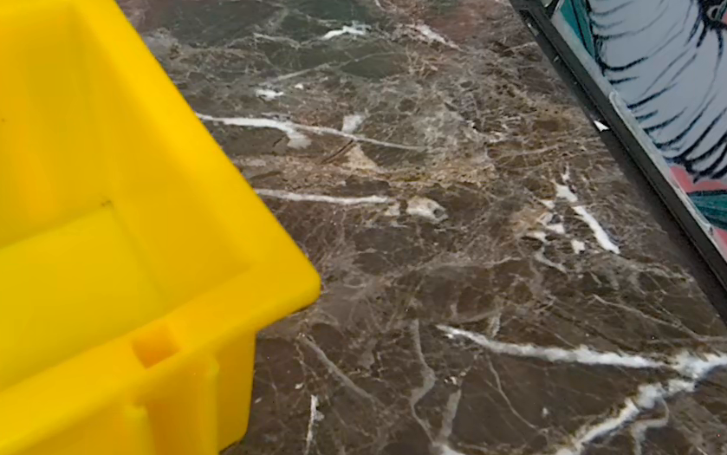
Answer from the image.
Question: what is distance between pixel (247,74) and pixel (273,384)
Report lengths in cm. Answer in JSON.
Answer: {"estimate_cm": 15.7}

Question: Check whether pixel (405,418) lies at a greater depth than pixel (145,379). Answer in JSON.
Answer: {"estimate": true}

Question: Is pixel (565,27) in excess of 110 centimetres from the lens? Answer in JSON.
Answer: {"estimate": false}

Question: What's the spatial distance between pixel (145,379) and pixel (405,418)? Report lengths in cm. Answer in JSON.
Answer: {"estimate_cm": 10.9}

